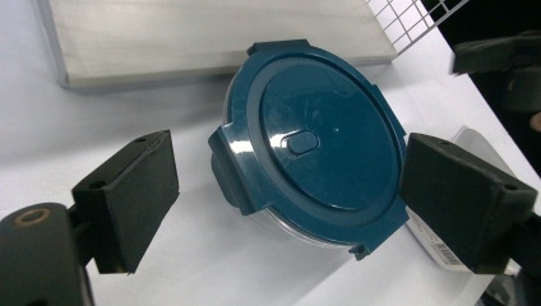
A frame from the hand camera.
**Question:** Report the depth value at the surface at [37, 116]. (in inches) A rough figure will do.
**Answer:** Approx. 7 in

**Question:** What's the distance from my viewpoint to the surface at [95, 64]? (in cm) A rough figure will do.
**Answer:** Approx. 19 cm

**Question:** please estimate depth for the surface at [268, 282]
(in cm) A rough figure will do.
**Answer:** Approx. 20 cm

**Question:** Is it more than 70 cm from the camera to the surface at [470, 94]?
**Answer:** No

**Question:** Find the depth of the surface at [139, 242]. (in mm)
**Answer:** Approx. 76 mm

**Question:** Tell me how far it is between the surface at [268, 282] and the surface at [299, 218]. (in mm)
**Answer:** Approx. 76 mm

